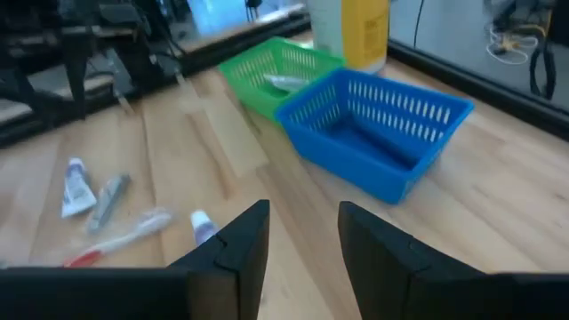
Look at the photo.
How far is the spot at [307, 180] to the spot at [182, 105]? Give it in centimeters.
27.2 centimeters

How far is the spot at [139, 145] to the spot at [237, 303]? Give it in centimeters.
40.4 centimeters

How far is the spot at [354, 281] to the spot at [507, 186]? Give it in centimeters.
23.8 centimeters

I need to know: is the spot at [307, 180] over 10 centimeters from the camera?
yes

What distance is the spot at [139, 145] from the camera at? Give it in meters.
0.410 meters

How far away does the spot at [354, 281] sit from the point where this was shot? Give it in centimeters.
8.9 centimeters

